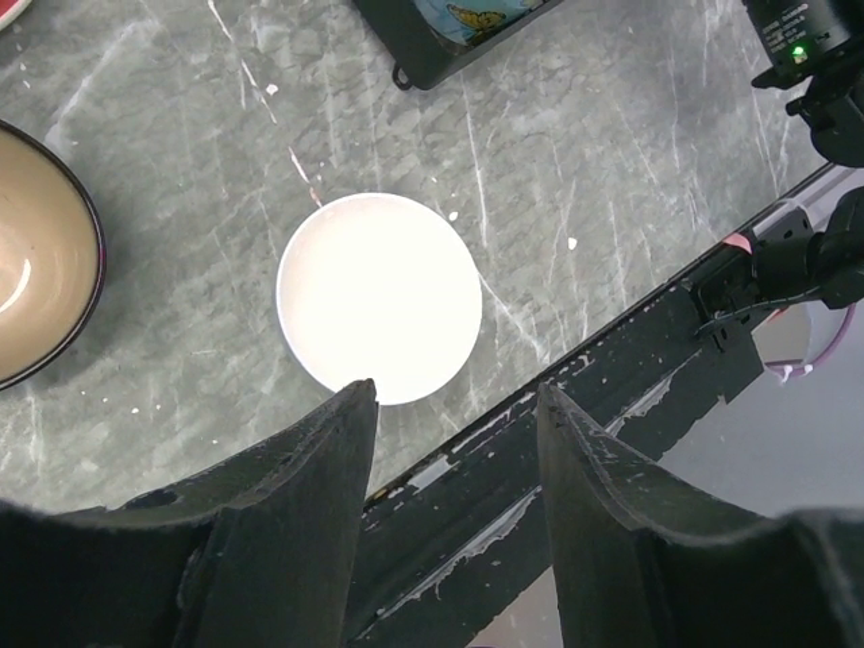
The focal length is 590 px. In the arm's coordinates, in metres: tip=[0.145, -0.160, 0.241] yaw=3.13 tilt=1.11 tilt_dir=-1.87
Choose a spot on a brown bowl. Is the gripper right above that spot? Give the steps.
Brown bowl: pixel (6, 232)
Going straight down, the gripper lands at: (277, 405)
Gap right in the picture ~ -0.137 m
Gap up in the picture ~ 0.081 m
Picture right, in the arm's axes = (cos(yaw), sin(yaw)) = (cos(3.13), sin(3.13)) = (-1.000, 0.012)
Picture up, in the arm's axes = (-sin(yaw), cos(yaw)) = (-0.012, -1.000)
Move = gap right * picture right + gap up * picture up = -0.137 * (-1.000, 0.012) + 0.081 * (-0.012, -1.000) = (0.136, -0.083) m
New position = tip + move = (0.145, -0.160) + (0.136, -0.083) = (0.281, -0.243) m
Length of the move = sqrt(0.136**2 + (-0.083)**2) = 0.159 m
Lined up (within 0.02 m)? 0.159 >= 0.02, so no
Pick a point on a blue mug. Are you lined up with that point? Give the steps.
Blue mug: pixel (466, 26)
Going straight down, the gripper lands at: (277, 405)
Gap right in the picture ~ 0.094 m
Gap up in the picture ~ 0.249 m
Picture right, in the arm's axes = (cos(yaw), sin(yaw)) = (cos(3.13), sin(3.13)) = (-1.000, 0.012)
Picture up, in the arm's axes = (-sin(yaw), cos(yaw)) = (-0.012, -1.000)
Move = gap right * picture right + gap up * picture up = 0.094 * (-1.000, 0.012) + 0.249 * (-0.012, -1.000) = (-0.097, -0.248) m
New position = tip + move = (0.145, -0.160) + (-0.097, -0.248) = (0.048, -0.408) m
Length of the move = sqrt((-0.097)**2 + (-0.248)**2) = 0.266 m
Lined up (within 0.02 m)? 0.266 >= 0.02, so no
